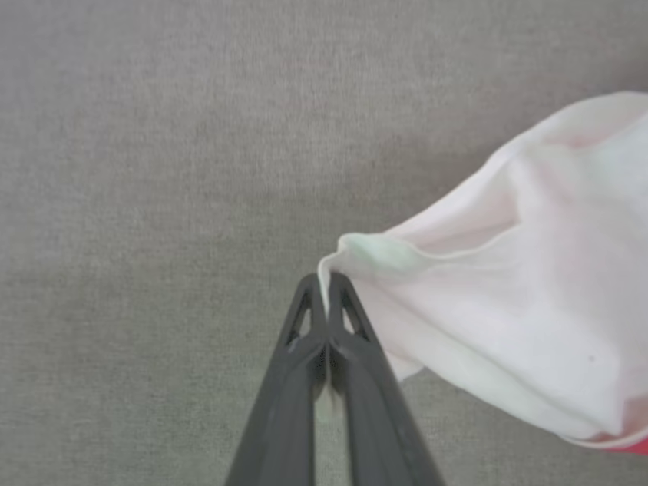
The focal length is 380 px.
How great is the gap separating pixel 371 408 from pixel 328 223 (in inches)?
4.93

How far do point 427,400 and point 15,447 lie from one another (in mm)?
186

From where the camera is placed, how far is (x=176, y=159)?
7.57 inches

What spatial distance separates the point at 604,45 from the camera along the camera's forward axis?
0.216m

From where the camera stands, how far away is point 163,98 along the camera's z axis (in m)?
0.201

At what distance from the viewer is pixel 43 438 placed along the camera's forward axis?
16.6 cm

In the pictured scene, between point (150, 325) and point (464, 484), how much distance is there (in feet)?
0.523

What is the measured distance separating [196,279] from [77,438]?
0.282ft

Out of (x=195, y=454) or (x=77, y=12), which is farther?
(x=77, y=12)

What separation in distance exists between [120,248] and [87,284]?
23 millimetres

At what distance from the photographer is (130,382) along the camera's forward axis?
6.68 inches

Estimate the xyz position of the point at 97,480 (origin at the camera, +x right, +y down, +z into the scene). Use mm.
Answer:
(-99, 104, 163)

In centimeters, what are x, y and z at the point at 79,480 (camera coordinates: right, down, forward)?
(-10.7, 10.4, 16.3)

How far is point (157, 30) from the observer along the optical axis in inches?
8.42

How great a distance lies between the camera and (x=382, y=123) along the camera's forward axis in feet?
0.649

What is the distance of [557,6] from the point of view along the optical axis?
224 millimetres

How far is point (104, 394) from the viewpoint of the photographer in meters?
0.169

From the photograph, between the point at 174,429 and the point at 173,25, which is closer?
the point at 174,429

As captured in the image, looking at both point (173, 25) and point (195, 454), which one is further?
point (173, 25)

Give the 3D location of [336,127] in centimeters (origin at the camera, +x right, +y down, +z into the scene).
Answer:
(0.7, -6.2, 19.7)

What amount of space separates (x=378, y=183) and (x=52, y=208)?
6.57 inches
